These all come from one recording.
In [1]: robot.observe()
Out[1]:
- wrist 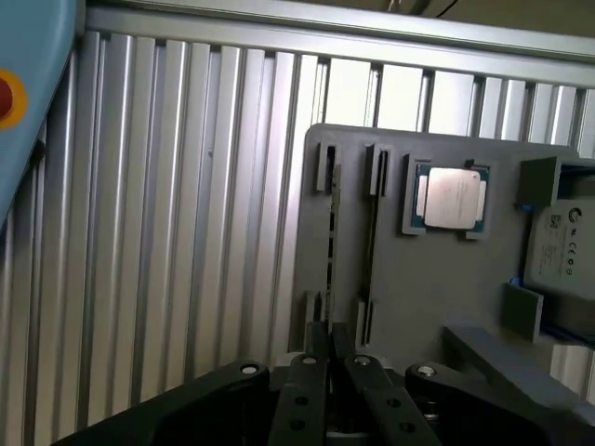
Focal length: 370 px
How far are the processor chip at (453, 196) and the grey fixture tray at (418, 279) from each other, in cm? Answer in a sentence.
The actual distance between the processor chip at (453, 196) and the grey fixture tray at (418, 279) is close to 6.6 centimetres.
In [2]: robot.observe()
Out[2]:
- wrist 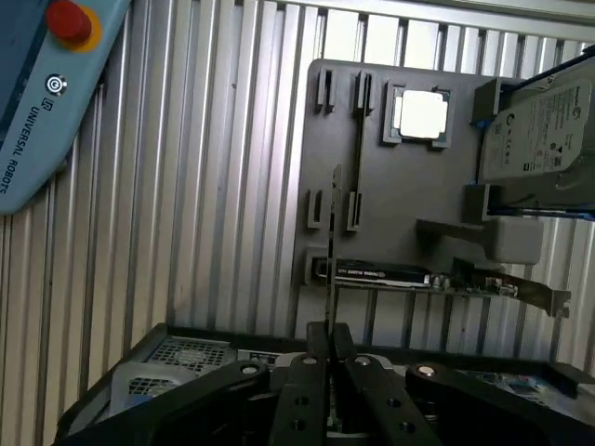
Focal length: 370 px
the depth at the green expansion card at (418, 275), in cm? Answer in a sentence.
The depth at the green expansion card at (418, 275) is 28.5 centimetres.
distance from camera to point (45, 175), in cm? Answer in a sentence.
In camera coordinates, point (45, 175) has a depth of 31.0 centimetres.
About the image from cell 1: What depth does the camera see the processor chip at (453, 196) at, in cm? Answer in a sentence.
In camera coordinates, the processor chip at (453, 196) has a depth of 25.8 centimetres.
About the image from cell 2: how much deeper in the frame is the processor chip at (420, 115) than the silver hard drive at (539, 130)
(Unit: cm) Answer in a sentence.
Behind the silver hard drive at (539, 130), at a greater camera distance, sits the processor chip at (420, 115), by 6.4 centimetres.
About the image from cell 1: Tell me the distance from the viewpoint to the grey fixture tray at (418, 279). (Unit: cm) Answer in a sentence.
The grey fixture tray at (418, 279) appears at a camera distance of 27.5 centimetres.
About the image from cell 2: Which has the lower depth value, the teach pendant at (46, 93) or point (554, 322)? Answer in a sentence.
Comparing the teach pendant at (46, 93) and point (554, 322), the smaller distance from the camera belongs to the teach pendant at (46, 93).
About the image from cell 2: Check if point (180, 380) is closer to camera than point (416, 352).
Yes.
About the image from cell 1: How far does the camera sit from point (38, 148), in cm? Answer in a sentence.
The z-distance from the camera to point (38, 148) is 26.1 centimetres.
